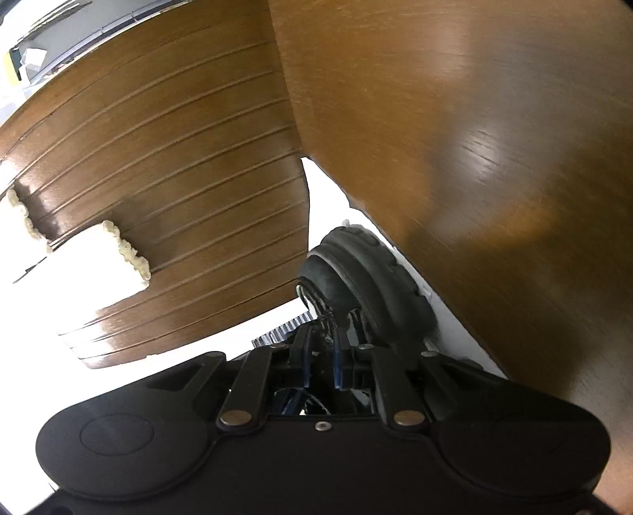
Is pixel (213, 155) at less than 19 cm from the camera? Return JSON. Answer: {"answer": false}
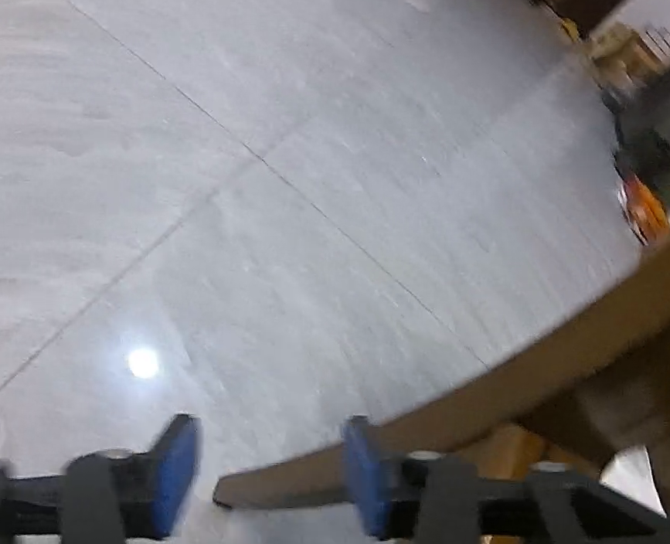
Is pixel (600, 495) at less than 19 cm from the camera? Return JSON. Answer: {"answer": true}
